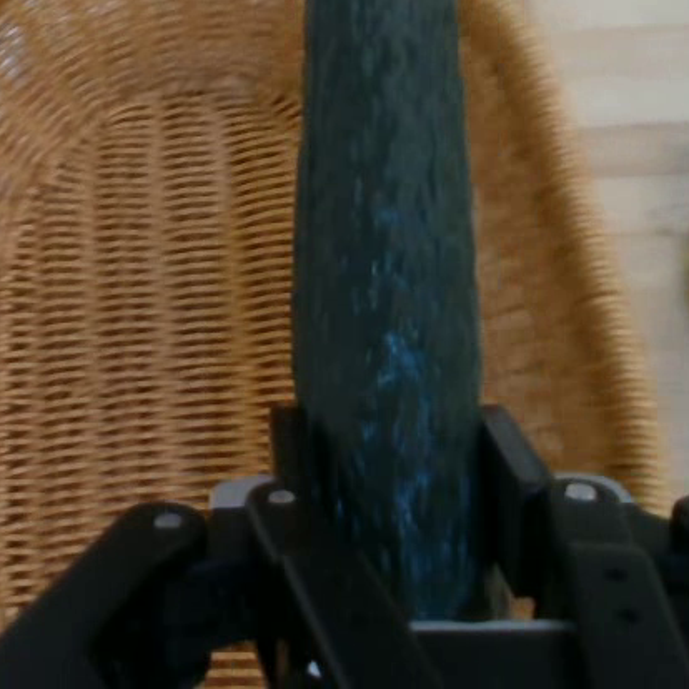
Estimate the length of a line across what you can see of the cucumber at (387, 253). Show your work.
Actual span ≈ 3.0 cm
Opposite edges: (295, 255), (473, 253)
Span in pixels = √((473 - 295)² + (255 - 253)²) = 178 px
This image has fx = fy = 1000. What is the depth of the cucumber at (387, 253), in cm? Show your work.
Distance from the camera = focal length · actual span / span in pixels = 1000 · 3.0 / 178 = 16.9 cm
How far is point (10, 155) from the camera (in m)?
0.439
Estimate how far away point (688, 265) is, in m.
0.378
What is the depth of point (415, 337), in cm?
15.7
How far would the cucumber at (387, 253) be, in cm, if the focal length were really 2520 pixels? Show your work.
Distance from the camera = focal length · actual span / span in pixels = 2520 · 3.0 / 178 = 42.5 cm
